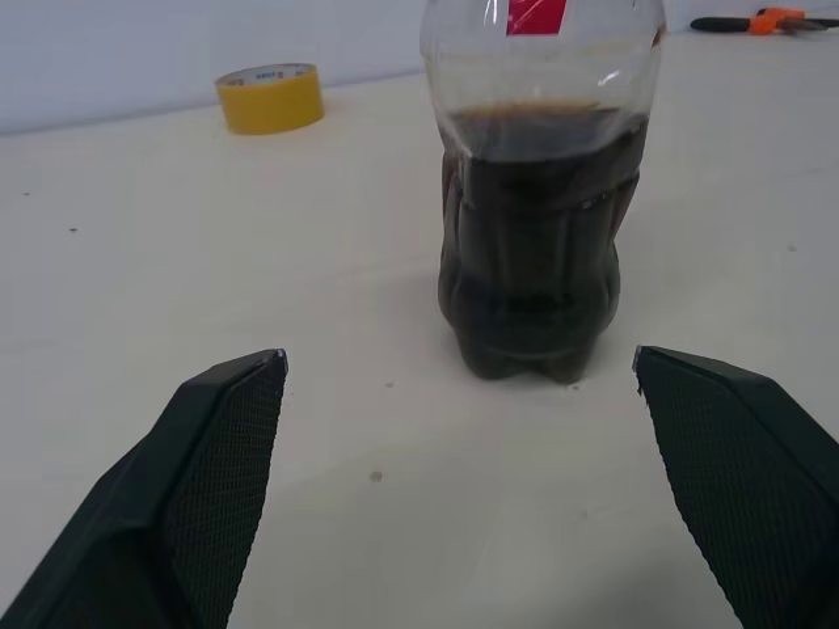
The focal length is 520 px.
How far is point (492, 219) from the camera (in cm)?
14.0
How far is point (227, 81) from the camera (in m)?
0.44
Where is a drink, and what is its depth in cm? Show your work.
Position in the image: (528, 269)
Edge pixels: (445, 236), (613, 244)
Size in pixels = √((613 − 445)² + (244 − 236)²) = 168 px
True size ≈ 5.0 cm
Depth = focal length × true size ÷ size in pixels = 520 × 5.0 ÷ 168 = 15.5 cm
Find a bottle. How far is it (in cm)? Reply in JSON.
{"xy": [546, 219], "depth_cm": 13.7}
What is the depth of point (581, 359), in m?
0.17
